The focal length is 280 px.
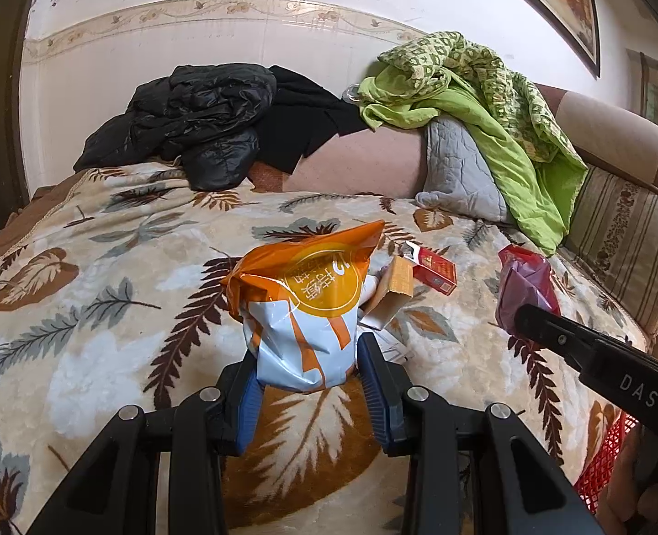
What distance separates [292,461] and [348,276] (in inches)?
5.52

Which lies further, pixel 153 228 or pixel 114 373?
pixel 153 228

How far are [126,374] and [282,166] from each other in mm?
567

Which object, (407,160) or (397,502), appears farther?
(407,160)

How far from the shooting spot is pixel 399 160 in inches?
28.15

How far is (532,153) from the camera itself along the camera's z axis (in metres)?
0.653

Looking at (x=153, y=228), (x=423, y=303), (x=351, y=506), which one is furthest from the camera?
(x=153, y=228)

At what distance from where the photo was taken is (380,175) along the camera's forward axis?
71.2 cm

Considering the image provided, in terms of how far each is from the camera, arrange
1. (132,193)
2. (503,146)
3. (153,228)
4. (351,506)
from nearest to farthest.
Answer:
(351,506), (153,228), (132,193), (503,146)

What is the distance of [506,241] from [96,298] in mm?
770

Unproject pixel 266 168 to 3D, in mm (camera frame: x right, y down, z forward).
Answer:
(-147, -236, 627)

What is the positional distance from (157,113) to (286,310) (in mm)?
672

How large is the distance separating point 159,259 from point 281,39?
0.828 m

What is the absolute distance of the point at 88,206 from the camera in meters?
0.380

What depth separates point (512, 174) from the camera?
632 mm

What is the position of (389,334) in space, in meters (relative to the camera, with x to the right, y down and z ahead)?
(0.063, 0.069, 0.282)

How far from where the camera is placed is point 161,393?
17.3 cm

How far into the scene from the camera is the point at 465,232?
0.592 m

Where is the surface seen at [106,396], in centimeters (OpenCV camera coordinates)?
(-17.1, 10.1, 15.0)

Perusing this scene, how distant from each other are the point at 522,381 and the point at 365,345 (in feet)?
0.831

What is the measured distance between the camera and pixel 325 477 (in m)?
0.147

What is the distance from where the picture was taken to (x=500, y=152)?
2.061ft

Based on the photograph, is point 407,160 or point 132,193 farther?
point 407,160
